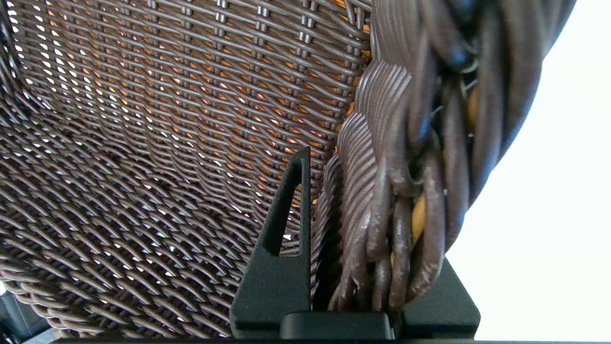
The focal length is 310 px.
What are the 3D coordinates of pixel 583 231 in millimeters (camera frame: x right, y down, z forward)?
(252, 52, 279)

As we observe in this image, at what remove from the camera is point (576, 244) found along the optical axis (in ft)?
0.935

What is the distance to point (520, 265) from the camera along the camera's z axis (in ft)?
1.030

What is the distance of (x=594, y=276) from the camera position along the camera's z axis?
28.9 centimetres

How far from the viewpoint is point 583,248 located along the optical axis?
28.4 cm

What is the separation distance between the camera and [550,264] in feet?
0.988

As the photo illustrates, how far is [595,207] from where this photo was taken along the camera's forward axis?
26.8 centimetres

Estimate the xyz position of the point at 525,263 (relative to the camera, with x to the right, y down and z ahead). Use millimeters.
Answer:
(223, 92, 311)

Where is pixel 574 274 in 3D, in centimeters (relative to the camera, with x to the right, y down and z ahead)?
(25.8, 9.6, 29.6)

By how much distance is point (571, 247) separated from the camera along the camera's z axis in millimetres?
288

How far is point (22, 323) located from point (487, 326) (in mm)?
735

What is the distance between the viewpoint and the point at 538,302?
31.9 centimetres

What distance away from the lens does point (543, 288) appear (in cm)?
31.2
